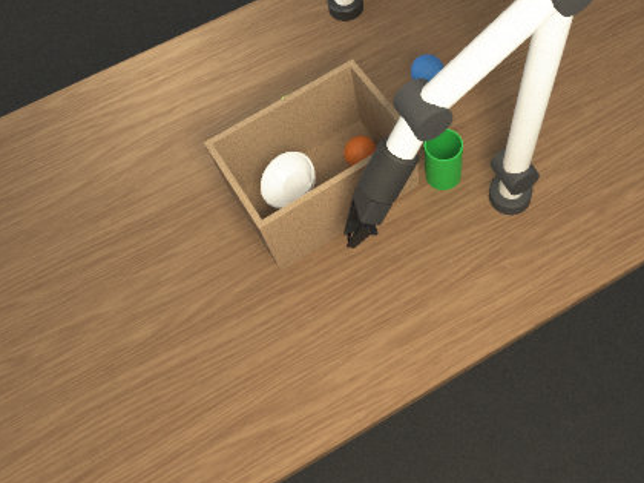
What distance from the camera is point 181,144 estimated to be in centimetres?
140.4

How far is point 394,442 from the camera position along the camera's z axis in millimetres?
2012

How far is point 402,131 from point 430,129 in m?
0.040

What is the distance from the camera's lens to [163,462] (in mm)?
1144

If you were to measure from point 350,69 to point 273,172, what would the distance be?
0.233m

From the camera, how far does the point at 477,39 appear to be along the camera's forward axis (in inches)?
33.25

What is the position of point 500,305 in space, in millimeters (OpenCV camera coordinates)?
(302, 109, 1165)

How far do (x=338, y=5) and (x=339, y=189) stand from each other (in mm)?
528

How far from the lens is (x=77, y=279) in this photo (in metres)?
1.308

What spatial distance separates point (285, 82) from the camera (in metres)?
1.436

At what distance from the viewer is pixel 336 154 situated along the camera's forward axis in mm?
1338

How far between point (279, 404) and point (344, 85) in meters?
0.564

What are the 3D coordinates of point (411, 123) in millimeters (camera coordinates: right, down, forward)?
(118, -156, 906)

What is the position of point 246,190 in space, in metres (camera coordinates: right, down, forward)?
(-0.143, -0.097, 1.333)

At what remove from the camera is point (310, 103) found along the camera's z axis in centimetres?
123.9

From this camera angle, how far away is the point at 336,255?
1.251 meters
